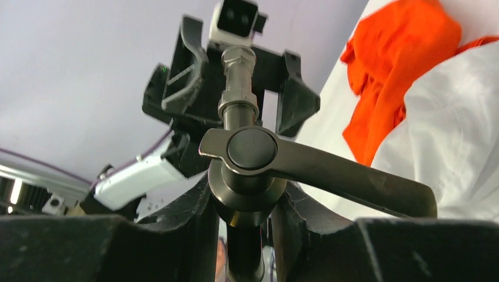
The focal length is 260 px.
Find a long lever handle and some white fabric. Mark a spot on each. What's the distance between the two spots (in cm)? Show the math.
Long lever handle: pixel (255, 154), depth ~ 8.8 cm
White fabric: pixel (473, 14), depth ~ 35.3 cm
Gap in the image plane ~ 36.2 cm
Depth gap = 35.3 - 8.8 = 26.5 cm
Total distance = sqrt(gap in the image plane**2 + depth gap**2) = sqrt(36.2**2 + 26.5**2) = 44.9 cm
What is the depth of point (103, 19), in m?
0.647
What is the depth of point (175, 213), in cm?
7.9
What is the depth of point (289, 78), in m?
0.256
